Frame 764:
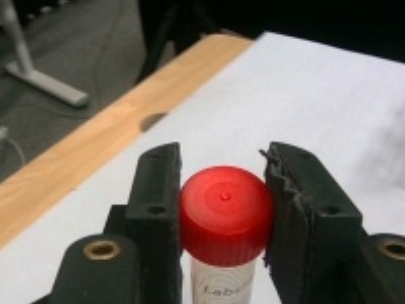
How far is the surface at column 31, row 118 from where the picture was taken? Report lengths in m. That's 1.628 meters.
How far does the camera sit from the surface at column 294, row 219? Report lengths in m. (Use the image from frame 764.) The surface at column 294, row 219 sits about 0.080 meters away.
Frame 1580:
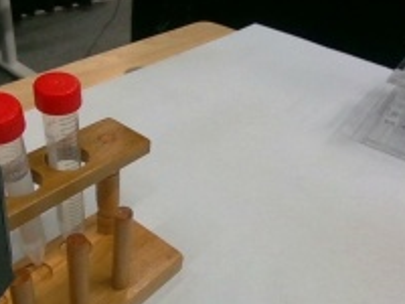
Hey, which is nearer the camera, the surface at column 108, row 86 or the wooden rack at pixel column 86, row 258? The wooden rack at pixel column 86, row 258 is closest.
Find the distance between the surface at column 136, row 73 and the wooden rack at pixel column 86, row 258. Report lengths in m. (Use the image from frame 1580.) 0.346 meters
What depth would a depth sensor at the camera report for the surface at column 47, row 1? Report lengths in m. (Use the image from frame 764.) About 2.334 meters from the camera.
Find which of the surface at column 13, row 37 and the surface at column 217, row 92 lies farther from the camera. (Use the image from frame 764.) The surface at column 13, row 37 is further away.
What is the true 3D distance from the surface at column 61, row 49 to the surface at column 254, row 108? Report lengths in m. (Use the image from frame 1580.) 1.805 meters
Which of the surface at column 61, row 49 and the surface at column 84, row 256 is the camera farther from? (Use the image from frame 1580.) The surface at column 61, row 49 is further away.
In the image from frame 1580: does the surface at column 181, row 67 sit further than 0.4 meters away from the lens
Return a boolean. True
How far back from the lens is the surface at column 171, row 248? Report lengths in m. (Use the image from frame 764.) Depth: 0.076 meters.
